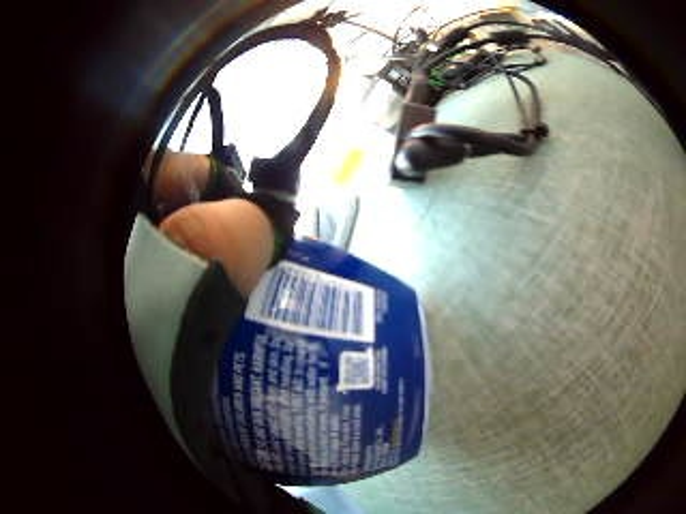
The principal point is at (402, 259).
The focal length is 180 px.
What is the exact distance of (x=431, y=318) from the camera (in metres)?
0.084

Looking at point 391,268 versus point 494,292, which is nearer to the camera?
point 494,292

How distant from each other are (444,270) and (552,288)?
0.053 meters

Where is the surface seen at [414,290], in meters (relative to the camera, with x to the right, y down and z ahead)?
(0.007, 0.018, 0.101)

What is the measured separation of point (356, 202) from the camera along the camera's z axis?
27.9 centimetres

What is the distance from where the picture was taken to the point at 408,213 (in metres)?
0.139

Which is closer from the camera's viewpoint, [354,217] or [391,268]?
[391,268]

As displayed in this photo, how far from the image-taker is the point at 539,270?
0.167ft

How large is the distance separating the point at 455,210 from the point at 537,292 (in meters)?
0.064

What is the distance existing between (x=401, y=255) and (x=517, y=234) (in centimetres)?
8.0

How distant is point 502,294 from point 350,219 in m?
0.238

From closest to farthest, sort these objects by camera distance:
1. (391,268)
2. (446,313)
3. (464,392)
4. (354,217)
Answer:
(464,392) < (446,313) < (391,268) < (354,217)

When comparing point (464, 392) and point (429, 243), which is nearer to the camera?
point (464, 392)

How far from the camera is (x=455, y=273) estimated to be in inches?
3.26

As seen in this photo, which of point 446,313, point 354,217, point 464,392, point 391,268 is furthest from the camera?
point 354,217

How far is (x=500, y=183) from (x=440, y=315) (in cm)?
7.5

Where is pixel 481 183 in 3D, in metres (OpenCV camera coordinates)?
(0.045, -0.044, 0.088)

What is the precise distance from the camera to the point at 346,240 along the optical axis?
23.9 cm

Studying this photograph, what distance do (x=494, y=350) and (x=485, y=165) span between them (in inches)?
3.84

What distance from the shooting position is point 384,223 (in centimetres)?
16.9

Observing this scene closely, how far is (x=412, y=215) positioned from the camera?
133mm

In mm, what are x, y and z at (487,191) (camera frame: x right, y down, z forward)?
(45, -36, 82)

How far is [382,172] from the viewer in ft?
0.804
